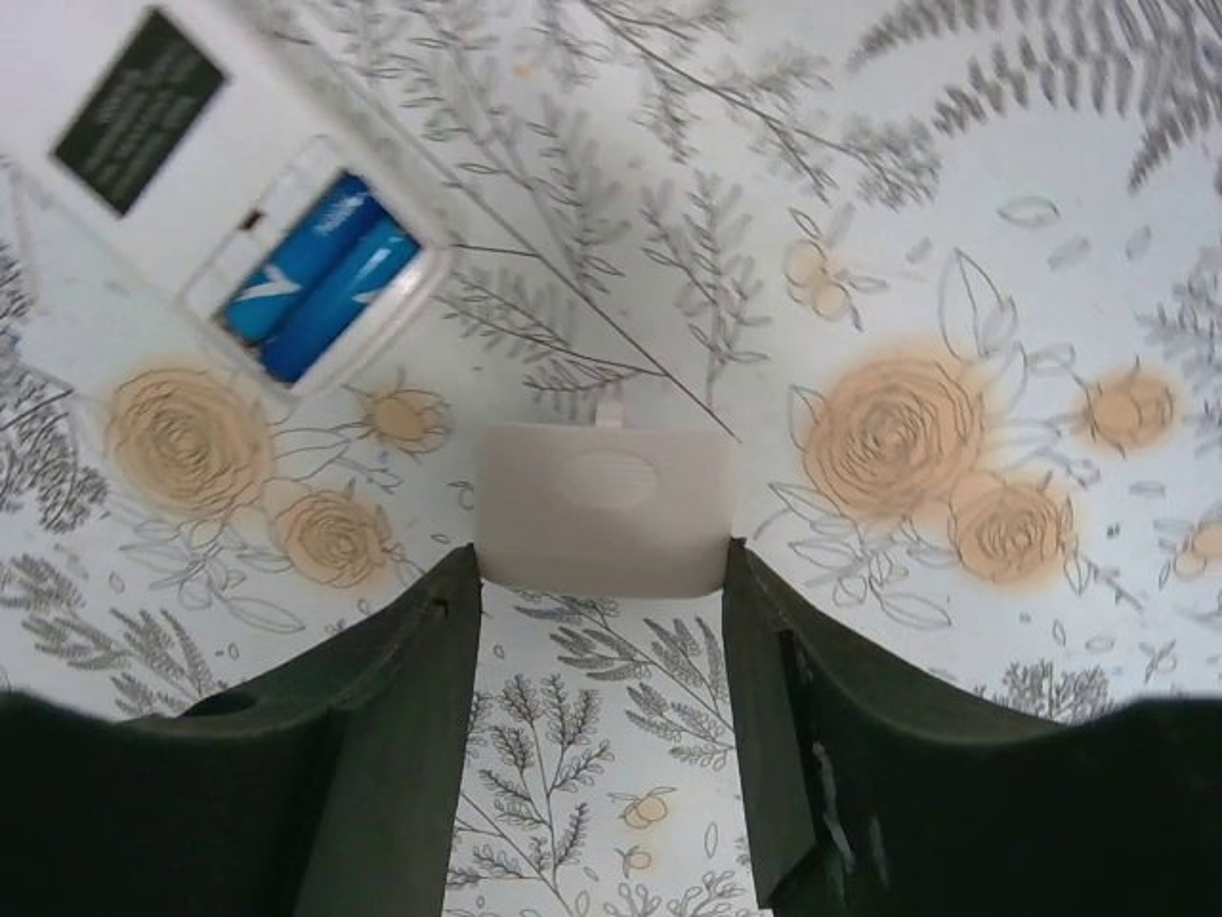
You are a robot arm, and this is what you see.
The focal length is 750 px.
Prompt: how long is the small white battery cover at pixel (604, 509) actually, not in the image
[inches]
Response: 2.0

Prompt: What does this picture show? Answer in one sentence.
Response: A dark gripper holds a small pale plastic cover above a surface printed with flowers and leaves, near a white device with an open battery compartment.

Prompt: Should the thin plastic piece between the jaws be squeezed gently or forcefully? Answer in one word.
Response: Gently

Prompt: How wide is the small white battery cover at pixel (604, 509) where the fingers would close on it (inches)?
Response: 1.4

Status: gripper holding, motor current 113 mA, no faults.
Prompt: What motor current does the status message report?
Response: The reported motor current is 113 mA.

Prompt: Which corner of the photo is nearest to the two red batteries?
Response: The batteries are blue, not red, and they are nearest the top left corner.

